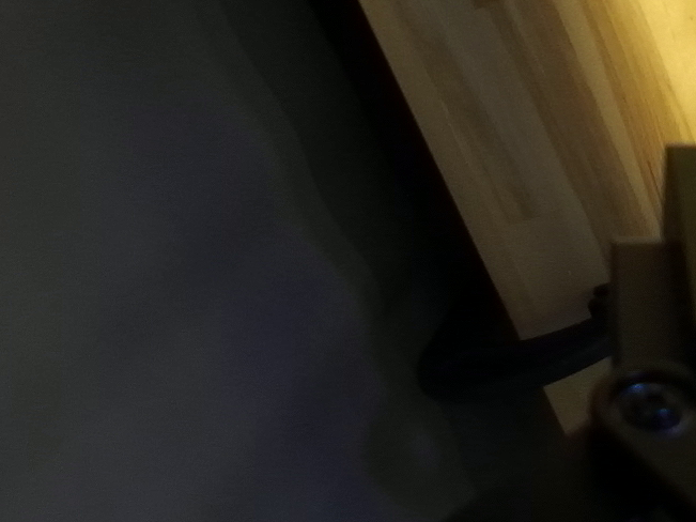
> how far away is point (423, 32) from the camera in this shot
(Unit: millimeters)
508 mm
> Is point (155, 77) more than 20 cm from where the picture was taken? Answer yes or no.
yes
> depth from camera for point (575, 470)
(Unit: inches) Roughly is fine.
4 in
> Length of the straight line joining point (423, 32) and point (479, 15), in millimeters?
28 mm
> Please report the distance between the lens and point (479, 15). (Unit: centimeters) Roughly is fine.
49 cm
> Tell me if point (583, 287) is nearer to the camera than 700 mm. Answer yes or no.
yes
